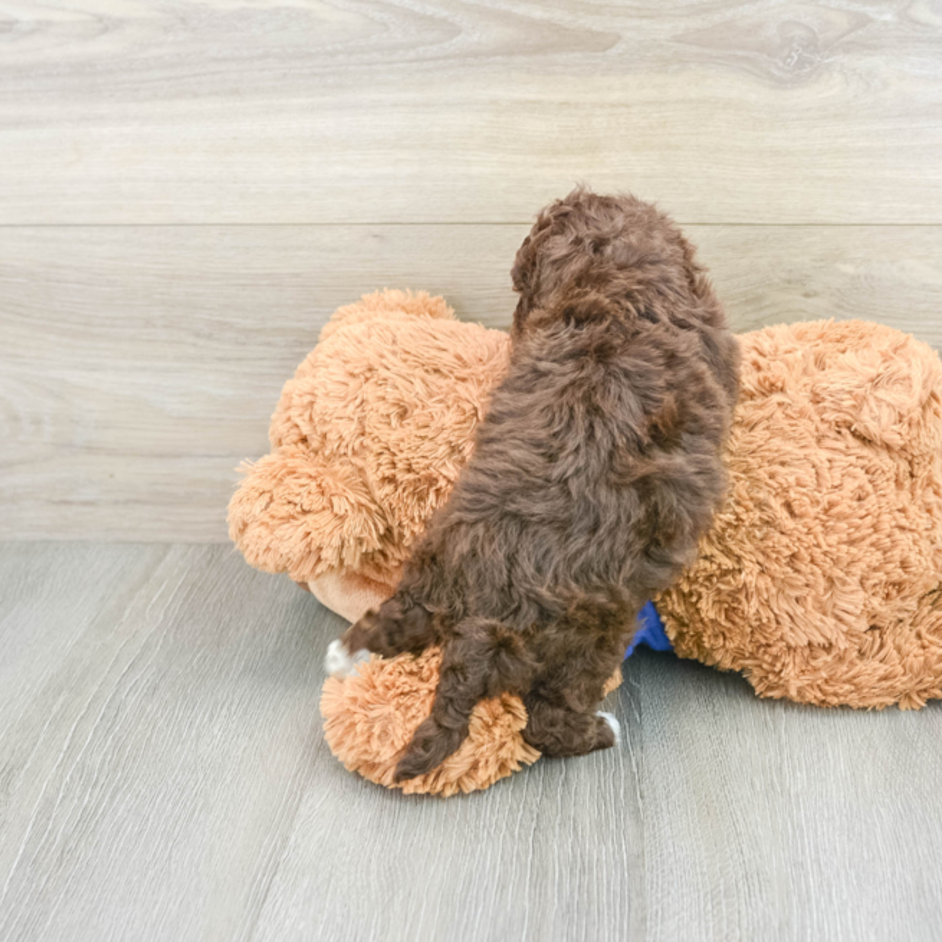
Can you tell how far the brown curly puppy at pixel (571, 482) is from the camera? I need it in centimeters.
~58.9 centimeters

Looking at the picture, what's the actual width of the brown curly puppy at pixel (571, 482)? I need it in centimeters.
~11.9 centimeters

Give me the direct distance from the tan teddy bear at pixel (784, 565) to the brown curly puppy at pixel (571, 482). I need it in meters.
~0.146 meters

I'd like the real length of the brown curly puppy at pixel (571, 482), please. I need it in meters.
~0.299 meters

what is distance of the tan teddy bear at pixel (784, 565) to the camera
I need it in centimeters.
~67.0 centimeters

